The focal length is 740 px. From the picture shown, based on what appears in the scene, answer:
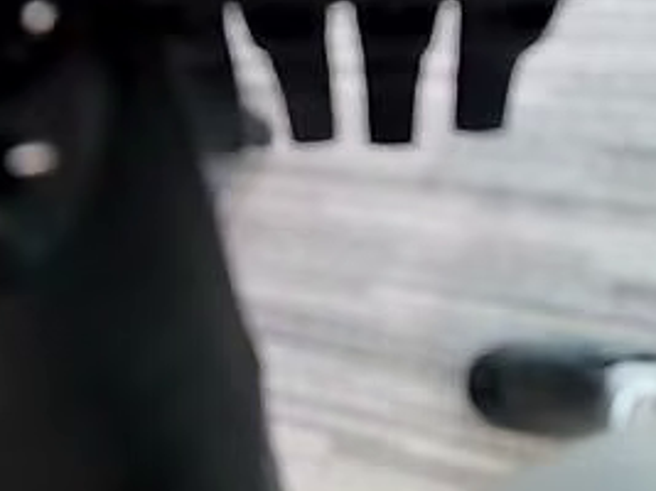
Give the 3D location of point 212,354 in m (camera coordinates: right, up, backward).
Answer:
(-0.013, -0.012, -0.086)

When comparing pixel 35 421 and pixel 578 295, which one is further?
pixel 578 295

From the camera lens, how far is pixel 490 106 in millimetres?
133

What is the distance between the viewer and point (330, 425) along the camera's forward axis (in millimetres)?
644

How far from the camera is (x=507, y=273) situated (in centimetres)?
59.1

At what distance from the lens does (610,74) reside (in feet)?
1.867

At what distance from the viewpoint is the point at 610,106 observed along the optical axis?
22.33 inches

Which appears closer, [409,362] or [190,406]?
[190,406]

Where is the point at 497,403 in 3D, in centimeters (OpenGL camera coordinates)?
(13.0, -12.0, -58.2)

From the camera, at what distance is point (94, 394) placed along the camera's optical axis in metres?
0.075

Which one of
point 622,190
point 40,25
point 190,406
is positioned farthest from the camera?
point 622,190

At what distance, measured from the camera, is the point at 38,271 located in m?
0.066

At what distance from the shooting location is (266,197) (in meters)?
0.688

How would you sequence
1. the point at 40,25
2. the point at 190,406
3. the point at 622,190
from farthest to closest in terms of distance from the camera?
the point at 622,190 > the point at 190,406 > the point at 40,25

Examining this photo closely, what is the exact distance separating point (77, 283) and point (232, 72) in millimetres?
56

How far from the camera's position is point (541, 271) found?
1.903 feet

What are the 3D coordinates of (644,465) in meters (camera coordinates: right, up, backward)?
(0.069, -0.047, -0.164)

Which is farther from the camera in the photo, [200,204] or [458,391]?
[458,391]

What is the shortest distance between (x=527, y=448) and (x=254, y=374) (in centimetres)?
52.2

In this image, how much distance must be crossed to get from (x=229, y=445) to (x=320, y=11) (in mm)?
54

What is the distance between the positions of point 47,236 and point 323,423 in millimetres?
600

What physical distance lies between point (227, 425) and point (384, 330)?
0.544m

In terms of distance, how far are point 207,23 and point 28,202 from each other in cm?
3.0
